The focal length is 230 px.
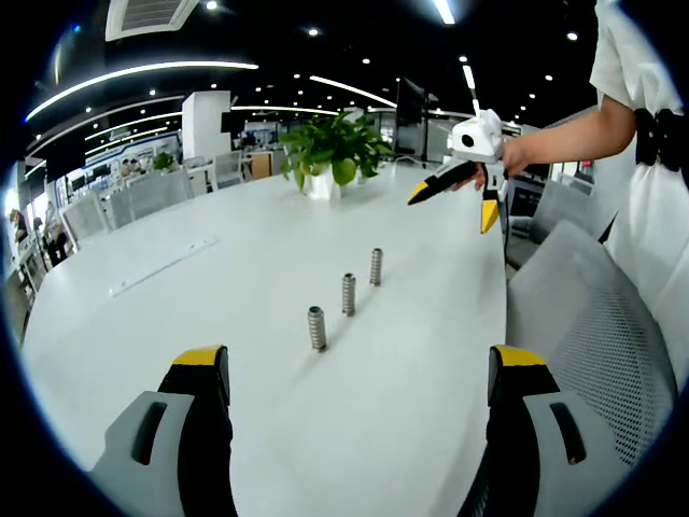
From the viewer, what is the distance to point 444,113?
16.271ft

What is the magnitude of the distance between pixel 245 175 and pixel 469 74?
16.258 feet

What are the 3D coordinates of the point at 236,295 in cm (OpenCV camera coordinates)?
(-17.3, 6.4, 29.9)

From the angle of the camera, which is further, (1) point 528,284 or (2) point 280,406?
(1) point 528,284

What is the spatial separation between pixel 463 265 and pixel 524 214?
249.1 cm

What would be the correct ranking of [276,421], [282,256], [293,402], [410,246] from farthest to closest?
[410,246] → [282,256] → [293,402] → [276,421]

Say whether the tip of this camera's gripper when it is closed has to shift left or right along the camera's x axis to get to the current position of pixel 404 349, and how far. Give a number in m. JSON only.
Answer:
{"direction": "right", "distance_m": 0.051}

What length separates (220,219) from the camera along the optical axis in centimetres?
58.6

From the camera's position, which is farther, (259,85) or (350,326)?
(259,85)

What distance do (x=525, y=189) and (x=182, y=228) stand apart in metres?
2.92

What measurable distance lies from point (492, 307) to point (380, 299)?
170mm

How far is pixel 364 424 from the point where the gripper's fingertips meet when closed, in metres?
0.10

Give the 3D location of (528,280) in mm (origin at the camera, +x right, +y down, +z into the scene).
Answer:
(279, 46, 288)

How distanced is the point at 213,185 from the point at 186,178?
2.05 metres

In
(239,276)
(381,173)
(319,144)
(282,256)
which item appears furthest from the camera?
(381,173)

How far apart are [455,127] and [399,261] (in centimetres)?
24.8

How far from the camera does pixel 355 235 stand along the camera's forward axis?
0.49 metres

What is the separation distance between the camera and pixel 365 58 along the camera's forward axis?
11.442ft

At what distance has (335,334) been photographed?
250mm

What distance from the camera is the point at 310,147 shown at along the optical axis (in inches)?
24.95

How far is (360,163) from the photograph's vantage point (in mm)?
719

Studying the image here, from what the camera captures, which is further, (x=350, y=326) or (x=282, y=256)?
(x=282, y=256)

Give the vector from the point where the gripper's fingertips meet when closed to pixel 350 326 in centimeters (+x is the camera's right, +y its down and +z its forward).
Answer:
(-0.8, 3.1, 14.6)

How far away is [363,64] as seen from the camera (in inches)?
147.68

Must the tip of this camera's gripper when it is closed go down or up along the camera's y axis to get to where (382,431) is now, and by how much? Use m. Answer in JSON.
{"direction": "down", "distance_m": 0.093}

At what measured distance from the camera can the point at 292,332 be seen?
9.82 inches

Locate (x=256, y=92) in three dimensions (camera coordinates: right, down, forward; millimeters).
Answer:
(-2688, -4397, 4739)
